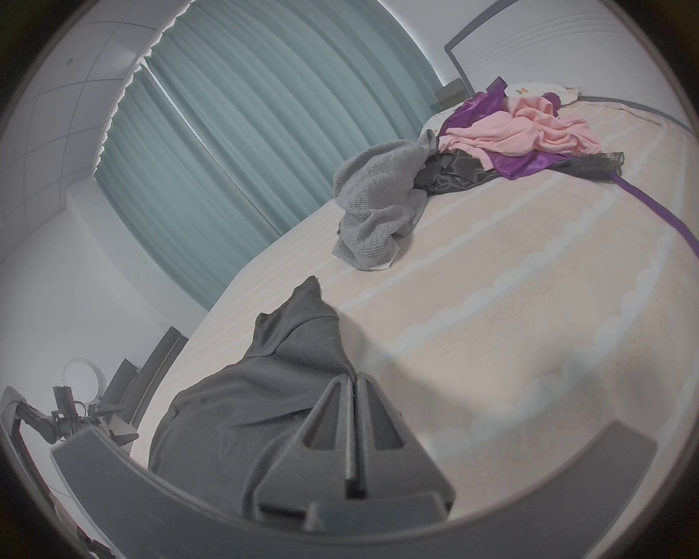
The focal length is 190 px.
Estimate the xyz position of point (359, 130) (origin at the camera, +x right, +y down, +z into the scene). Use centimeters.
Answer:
(7.5, -104.9, 111.8)

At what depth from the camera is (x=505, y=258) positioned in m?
0.129

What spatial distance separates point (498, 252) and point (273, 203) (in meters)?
1.609

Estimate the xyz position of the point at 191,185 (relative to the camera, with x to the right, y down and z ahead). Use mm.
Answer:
(-1445, -865, 1294)

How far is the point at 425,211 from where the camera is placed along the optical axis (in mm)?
268

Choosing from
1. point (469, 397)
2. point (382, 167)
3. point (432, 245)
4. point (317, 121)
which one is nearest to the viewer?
point (469, 397)

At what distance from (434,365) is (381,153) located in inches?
11.55

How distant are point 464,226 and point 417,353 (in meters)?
0.155

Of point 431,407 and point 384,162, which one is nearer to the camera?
point 431,407

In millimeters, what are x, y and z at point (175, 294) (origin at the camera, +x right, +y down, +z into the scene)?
(-2253, 188, 1904)

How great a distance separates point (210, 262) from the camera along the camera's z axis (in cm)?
179.0

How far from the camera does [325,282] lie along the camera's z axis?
0.945 ft

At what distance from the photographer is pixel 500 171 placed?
0.206m

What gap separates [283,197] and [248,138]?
0.551m

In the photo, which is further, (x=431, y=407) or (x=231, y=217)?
(x=231, y=217)

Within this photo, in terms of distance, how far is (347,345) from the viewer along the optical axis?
0.562 ft

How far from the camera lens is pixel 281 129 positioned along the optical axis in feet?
3.605

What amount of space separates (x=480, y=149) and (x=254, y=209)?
5.419 feet

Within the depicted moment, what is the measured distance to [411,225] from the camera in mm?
253

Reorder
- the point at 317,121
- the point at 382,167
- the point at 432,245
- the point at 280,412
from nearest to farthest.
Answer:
1. the point at 280,412
2. the point at 432,245
3. the point at 382,167
4. the point at 317,121

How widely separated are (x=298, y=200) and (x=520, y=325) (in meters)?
1.564

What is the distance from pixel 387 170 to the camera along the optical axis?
0.785ft

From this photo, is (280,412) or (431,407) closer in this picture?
(431,407)
